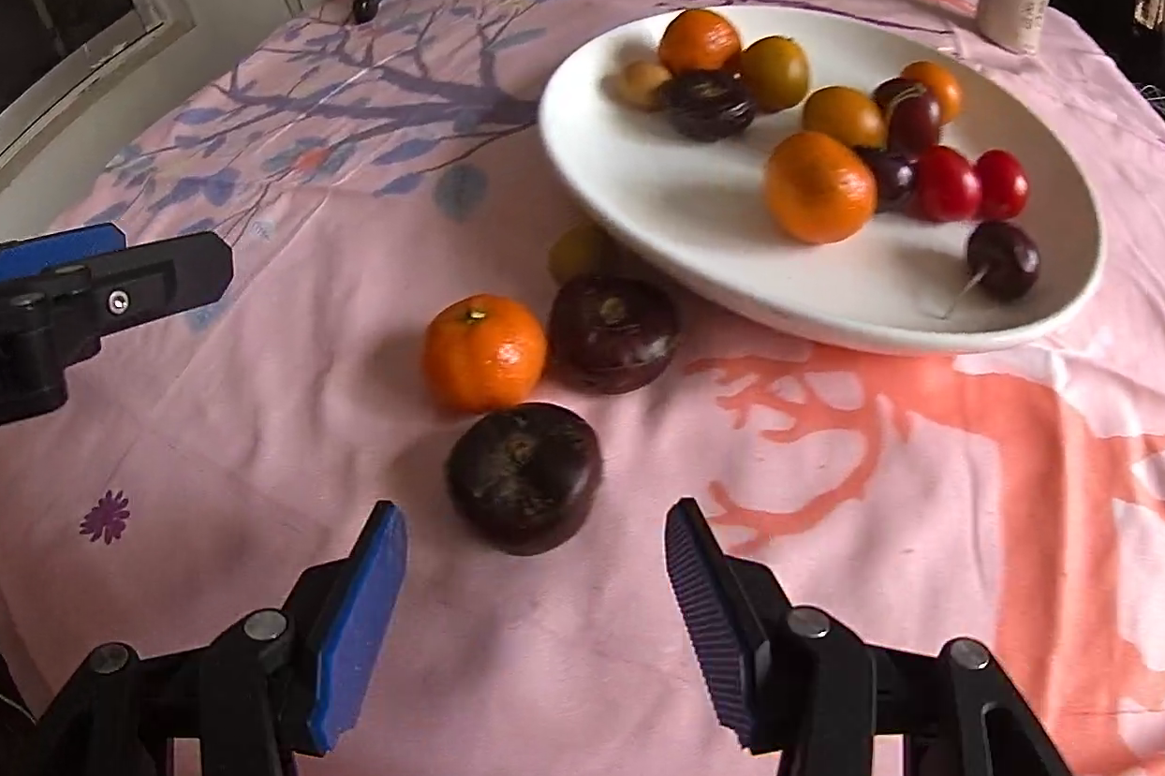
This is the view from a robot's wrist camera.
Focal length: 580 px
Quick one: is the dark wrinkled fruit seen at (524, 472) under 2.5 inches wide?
yes
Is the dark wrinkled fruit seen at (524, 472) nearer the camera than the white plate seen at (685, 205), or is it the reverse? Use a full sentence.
In the comparison between the dark wrinkled fruit seen at (524, 472) and the white plate seen at (685, 205), the closer to the camera is the dark wrinkled fruit.
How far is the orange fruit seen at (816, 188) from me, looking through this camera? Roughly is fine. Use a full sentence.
The orange fruit seen at (816, 188) sits 17 centimetres from the camera.
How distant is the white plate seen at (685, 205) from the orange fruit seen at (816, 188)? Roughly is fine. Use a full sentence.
The vector from the orange fruit seen at (816, 188) to the white plate seen at (685, 205) has a length of 6 centimetres.
